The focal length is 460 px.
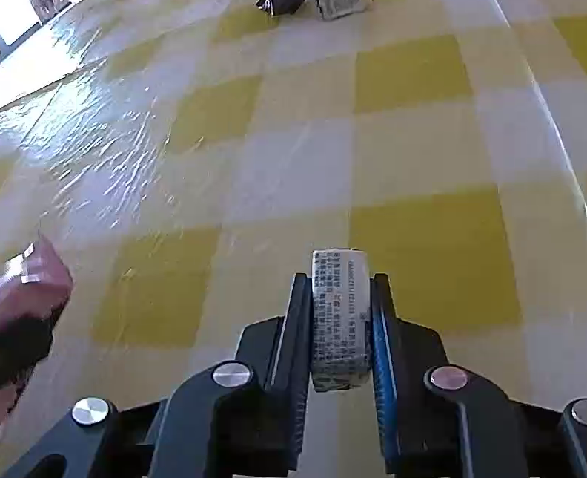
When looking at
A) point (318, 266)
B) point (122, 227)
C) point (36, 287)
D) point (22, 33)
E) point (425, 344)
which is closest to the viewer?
point (425, 344)

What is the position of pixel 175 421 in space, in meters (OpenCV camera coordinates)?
(-0.019, 0.029, 0.067)

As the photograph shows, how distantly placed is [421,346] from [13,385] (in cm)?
15.4

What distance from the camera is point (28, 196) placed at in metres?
0.283

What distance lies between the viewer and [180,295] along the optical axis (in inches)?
7.17

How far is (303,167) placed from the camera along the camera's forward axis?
0.199 meters

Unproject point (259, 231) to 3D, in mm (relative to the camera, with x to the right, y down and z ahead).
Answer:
(-14, -3, 187)

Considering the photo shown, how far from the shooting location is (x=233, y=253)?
0.184 m

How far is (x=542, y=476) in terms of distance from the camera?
0.062 meters

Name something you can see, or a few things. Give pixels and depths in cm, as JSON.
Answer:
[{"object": "small white printed sweet", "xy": [339, 315], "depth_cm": 10.6}]

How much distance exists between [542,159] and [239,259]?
0.409 feet

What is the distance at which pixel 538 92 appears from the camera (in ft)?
0.567

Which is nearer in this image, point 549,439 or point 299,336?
point 549,439

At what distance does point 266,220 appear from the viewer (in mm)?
189

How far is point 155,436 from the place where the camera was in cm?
7.0

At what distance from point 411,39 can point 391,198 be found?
112mm

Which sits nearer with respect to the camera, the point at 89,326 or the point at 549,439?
the point at 549,439

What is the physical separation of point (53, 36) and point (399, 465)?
2.226ft
